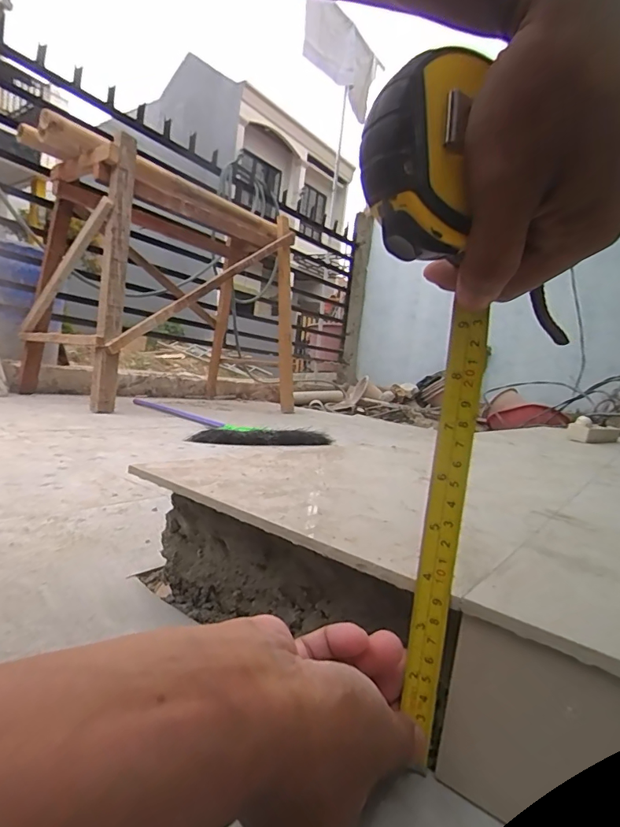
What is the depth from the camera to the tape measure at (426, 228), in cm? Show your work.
Edge pixels: (434, 51), (426, 740)
True size across the line of sight ≈ 32.8 cm
Size in pixels = √((434 − 426)² + (740 − 51)²) = 689 px
Focal length ≈ 450 px
Distance from the camera = focal length × true size / size in pixels = 450 × 32.8 / 689 = 21.4 cm
